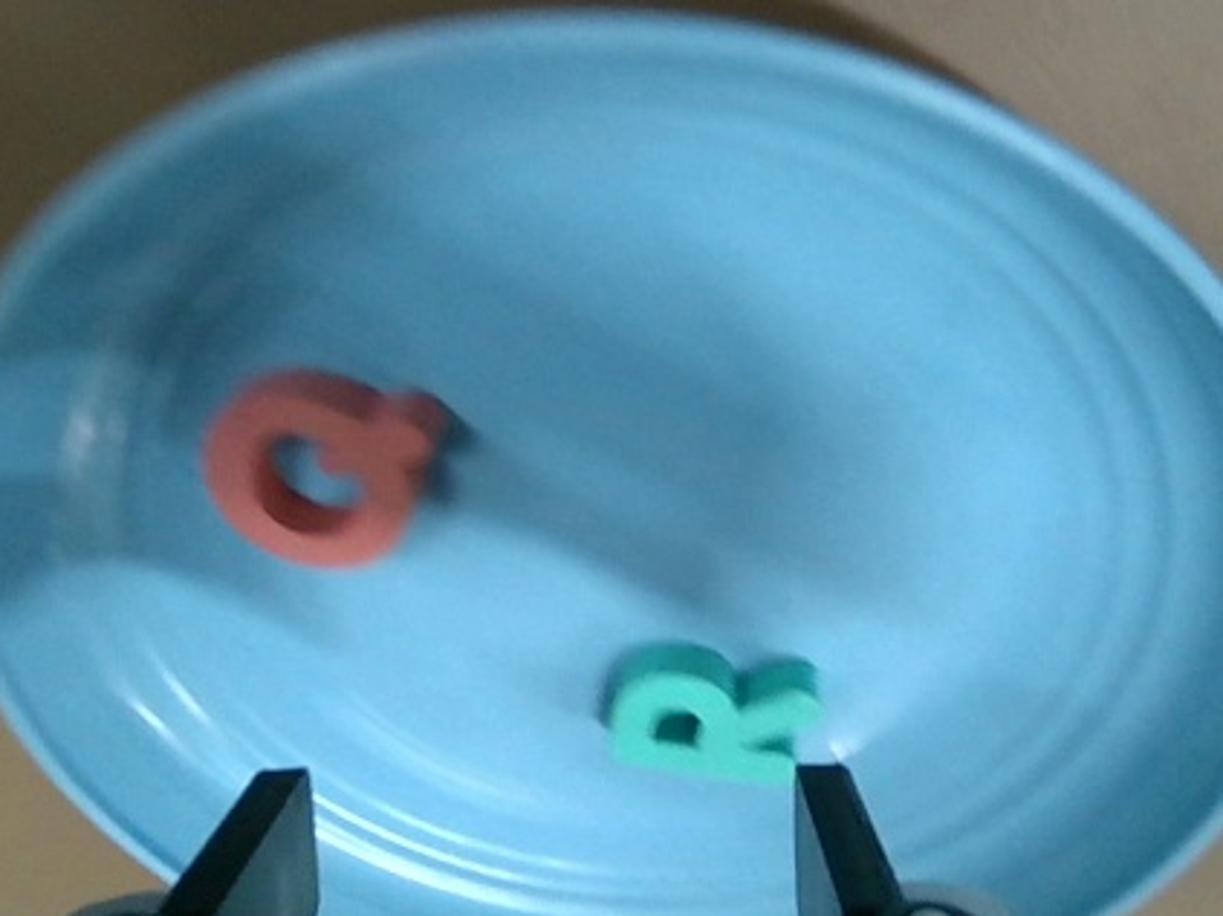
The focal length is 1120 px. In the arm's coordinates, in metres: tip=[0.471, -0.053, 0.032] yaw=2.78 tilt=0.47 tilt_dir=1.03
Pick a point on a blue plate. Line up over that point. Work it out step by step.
Blue plate: at (1024, 423)
Going straight down, the gripper lands at: (577, 649)
Offset right in the picture ≈ 0.066 m
Offset up in the picture ≈ 0.049 m
Picture right, in the arm's axes = (cos(yaw), sin(yaw)) = (cos(2.78), sin(2.78)) = (-0.935, 0.354)
Picture up, in the arm's axes = (-sin(yaw), cos(yaw)) = (-0.354, -0.935)
Move = offset right * picture right + offset up * picture up = 0.066 * (-0.935, 0.354) + 0.049 * (-0.354, -0.935) = (-0.079, -0.022) m
New position = tip + move = (0.471, -0.053) + (-0.079, -0.022) = (0.392, -0.075) m
Distance to move = sqrt((-0.079)^2 + (-0.022)^2) = 0.082 m
Already lined up (within 0.02 m)? 0.082 >= 0.02, so no
